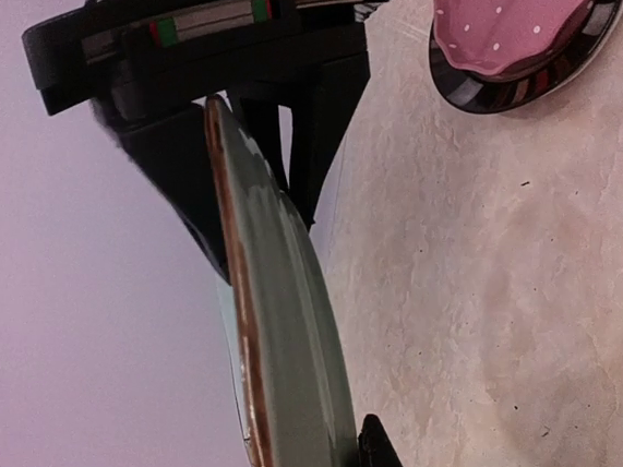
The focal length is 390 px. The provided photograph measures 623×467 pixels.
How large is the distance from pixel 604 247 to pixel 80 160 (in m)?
0.620

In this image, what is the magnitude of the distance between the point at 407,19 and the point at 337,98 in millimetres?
473

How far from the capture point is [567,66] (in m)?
0.193

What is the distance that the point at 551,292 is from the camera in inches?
8.82

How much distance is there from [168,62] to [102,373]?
1.829 ft

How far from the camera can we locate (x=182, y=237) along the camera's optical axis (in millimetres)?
548

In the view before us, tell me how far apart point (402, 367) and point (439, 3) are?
36.4 cm

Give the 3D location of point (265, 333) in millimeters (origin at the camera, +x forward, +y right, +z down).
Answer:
(64, -8, 17)

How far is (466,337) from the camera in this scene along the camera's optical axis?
0.293 metres

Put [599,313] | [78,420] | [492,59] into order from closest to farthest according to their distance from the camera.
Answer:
[599,313] → [492,59] → [78,420]

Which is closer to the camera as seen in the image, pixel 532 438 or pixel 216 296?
pixel 532 438

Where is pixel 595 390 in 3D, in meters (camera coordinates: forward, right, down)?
(0.174, 0.170, 0.094)

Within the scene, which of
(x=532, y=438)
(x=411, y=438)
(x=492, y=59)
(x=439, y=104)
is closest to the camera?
(x=532, y=438)

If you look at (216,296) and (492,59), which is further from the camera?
(216,296)

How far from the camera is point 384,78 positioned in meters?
0.517

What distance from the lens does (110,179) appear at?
0.513 meters

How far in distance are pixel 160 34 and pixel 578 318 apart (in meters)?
0.257

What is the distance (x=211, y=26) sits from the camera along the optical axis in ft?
0.248

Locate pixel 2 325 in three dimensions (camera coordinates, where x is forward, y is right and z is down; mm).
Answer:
(438, -465, 135)

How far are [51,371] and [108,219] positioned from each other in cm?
24.8

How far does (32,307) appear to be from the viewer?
45.9cm

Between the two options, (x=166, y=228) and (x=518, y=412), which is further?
(x=166, y=228)

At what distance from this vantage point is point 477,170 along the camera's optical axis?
12.44 inches
